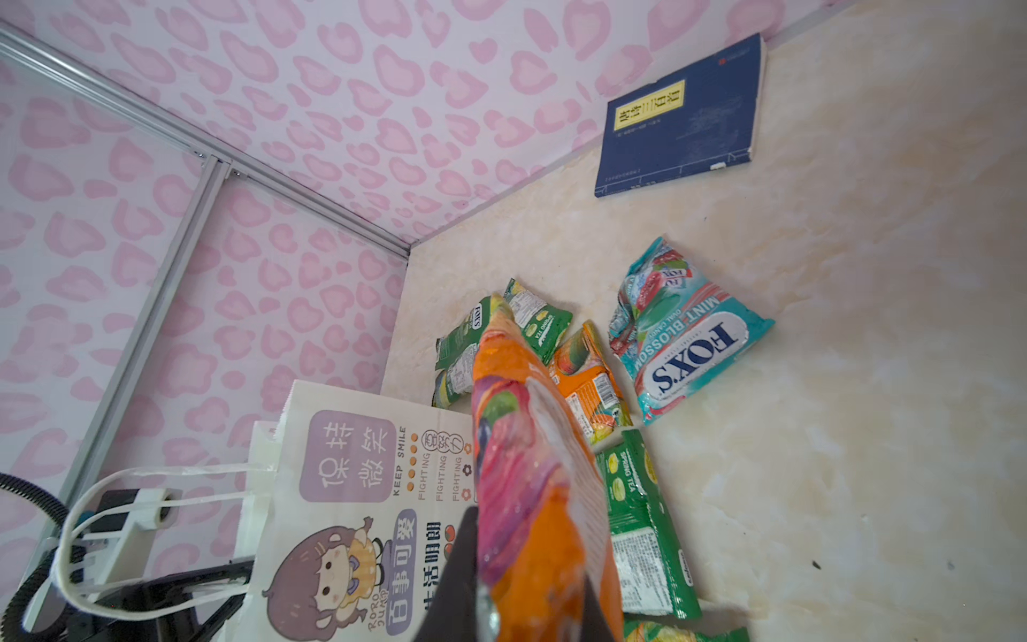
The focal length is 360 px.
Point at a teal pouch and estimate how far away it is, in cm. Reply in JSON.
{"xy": [683, 333], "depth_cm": 32.4}
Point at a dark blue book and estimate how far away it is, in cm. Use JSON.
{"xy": [678, 116], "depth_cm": 42.8}
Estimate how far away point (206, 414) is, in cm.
64.6
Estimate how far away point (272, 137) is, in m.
0.662
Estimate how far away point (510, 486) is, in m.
0.075
